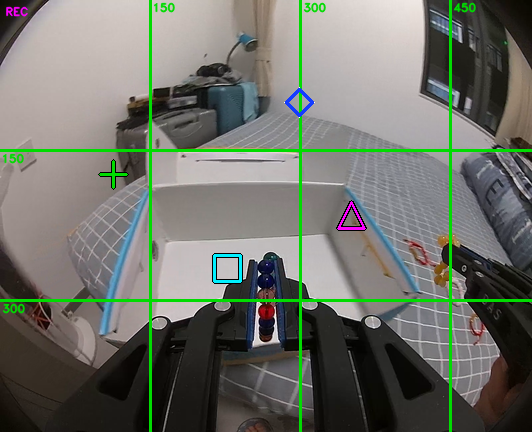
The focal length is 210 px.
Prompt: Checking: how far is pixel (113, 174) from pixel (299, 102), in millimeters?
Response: 1167 mm

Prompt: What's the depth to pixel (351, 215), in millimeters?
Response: 328 mm

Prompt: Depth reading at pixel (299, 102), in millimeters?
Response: 1183 mm

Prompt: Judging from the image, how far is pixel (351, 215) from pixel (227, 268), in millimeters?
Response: 228 mm

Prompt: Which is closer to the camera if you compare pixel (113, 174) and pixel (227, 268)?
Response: Pixel (227, 268)

